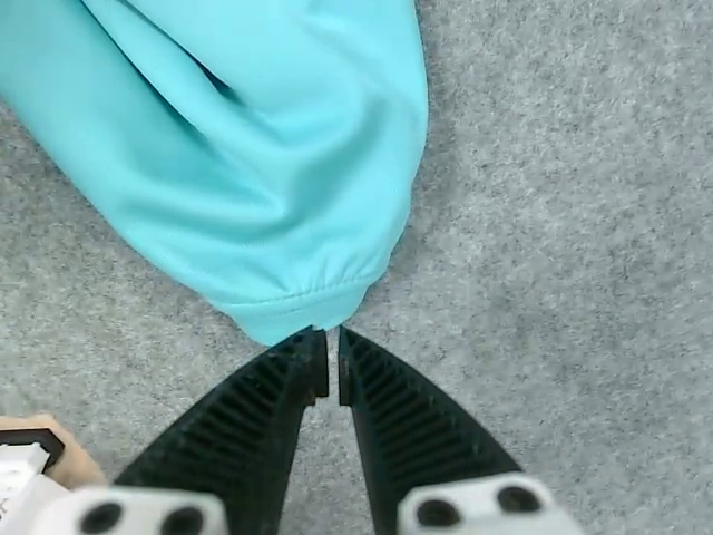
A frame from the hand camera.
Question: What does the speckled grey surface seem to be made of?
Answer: It seems to be made of a felt-like fabric.

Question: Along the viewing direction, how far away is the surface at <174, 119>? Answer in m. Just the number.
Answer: 0.197

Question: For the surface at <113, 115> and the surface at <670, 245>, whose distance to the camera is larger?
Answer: surface at <670, 245>

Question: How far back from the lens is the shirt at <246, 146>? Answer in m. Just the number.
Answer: 0.194

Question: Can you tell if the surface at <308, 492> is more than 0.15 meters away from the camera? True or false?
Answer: true

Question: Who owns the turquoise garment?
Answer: The photo doesn't show who owns it, so I can't tell.

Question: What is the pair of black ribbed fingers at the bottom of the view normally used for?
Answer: They are normally used for gripping and picking up objects.

